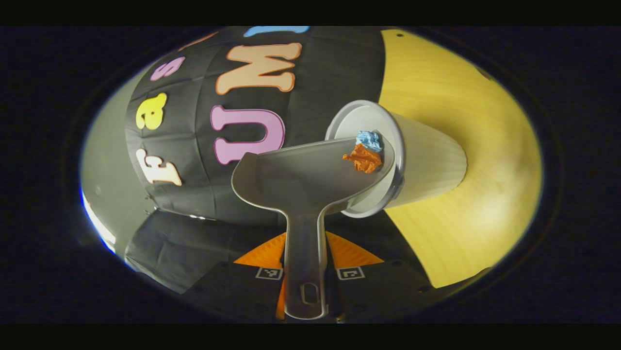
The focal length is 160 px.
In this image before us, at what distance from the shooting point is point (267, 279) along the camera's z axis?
0.060 meters

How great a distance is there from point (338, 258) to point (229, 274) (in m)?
0.069

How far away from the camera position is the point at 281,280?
0.199 ft

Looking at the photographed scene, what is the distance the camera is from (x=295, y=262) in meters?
0.085

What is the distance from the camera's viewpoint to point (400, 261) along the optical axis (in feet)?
0.225

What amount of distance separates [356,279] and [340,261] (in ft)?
0.087

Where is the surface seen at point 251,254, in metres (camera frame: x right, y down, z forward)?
(-0.042, 0.062, 0.093)

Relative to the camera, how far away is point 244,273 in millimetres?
63

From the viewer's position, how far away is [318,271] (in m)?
0.077

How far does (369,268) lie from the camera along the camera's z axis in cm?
6.8

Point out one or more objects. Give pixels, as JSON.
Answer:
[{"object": "bin", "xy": [427, 165]}]

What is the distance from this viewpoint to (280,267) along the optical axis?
0.077 metres

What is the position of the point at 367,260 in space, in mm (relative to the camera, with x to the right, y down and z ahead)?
(38, 62, 83)

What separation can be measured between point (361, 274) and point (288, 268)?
45 millimetres

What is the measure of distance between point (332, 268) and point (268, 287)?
41mm
